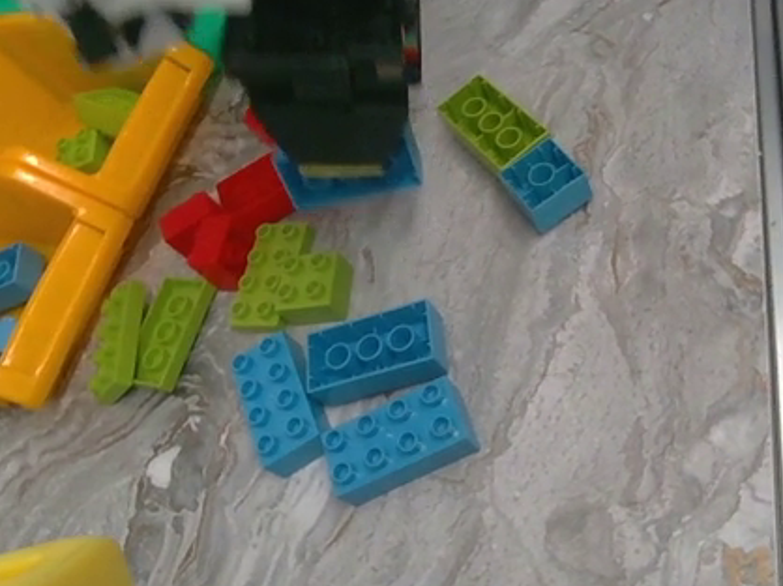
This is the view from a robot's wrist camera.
Would you mind estimating how wide the light blue brick at (x=420, y=433) is in centimetres? Leave out the unit.
=> 3.5
The light blue brick at (x=420, y=433): how long in centimetres? Leave out the unit.
=> 6.5
Could you check which is nearer to the camera, the light blue brick at (x=420, y=433) or the lime green brick at (x=491, y=124)?
=> light blue brick
Checking: how far is the red lego at (x=182, y=219) from the light blue brick at (x=420, y=433) in centimetres? Leave out the unit.
=> 19.7
